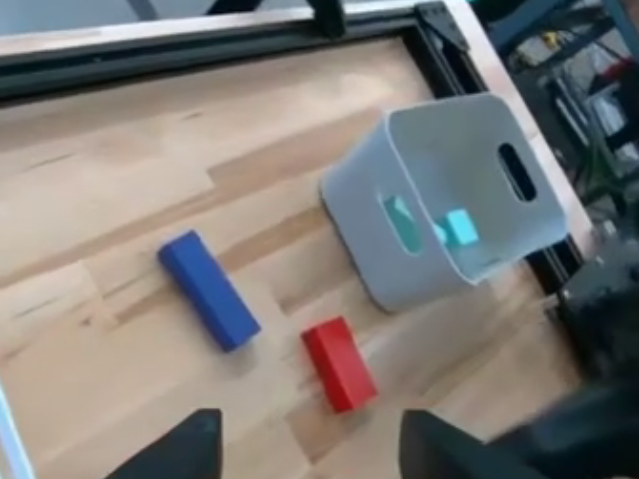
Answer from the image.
the red block seen at (334, 355) real-world length: 6.0 centimetres
the red block seen at (334, 355) grip opening: 3.2 centimetres
camera-to-red block seen at (334, 355) distance: 41.7 centimetres
